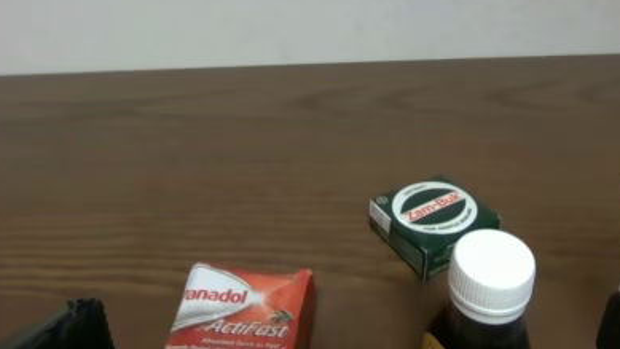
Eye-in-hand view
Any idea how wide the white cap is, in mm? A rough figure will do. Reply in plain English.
In reality, the white cap is 29 mm wide.
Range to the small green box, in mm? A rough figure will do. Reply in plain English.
The small green box sits 340 mm from the camera.
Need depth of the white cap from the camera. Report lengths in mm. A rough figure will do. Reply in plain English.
The distance from the camera to the white cap is 182 mm.
